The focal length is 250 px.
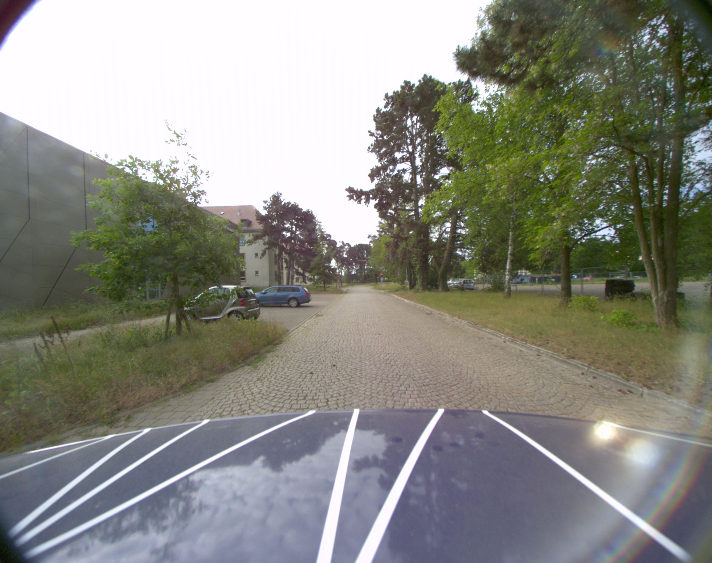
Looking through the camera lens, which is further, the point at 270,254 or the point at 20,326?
the point at 270,254

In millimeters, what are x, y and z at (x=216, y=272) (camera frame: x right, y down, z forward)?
(-3763, -332, 6698)

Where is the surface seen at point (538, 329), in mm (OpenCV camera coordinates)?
(4767, 1185, 6566)

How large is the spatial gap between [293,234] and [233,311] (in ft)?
119

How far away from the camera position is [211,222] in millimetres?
7271

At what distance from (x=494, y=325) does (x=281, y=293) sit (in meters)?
13.2

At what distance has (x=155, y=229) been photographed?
6.69m

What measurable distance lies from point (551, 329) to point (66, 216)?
2434 centimetres

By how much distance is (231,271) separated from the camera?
6785 millimetres

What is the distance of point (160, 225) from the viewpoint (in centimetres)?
680

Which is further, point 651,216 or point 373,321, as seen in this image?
point 373,321

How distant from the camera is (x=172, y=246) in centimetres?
582

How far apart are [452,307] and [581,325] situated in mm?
5368

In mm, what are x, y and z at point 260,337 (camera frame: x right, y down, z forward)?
(-2640, 1456, 6819)

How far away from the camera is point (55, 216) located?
14.3 m

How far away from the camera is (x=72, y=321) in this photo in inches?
346

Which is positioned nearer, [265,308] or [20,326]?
[20,326]

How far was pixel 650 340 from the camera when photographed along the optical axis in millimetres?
5371

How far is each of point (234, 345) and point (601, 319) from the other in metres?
10.4

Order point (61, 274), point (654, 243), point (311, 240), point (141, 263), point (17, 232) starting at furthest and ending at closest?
point (311, 240) > point (61, 274) > point (17, 232) > point (654, 243) > point (141, 263)

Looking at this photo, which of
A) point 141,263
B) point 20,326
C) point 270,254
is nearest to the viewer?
point 141,263

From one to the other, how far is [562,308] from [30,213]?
25585mm

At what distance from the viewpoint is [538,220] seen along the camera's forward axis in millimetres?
8354
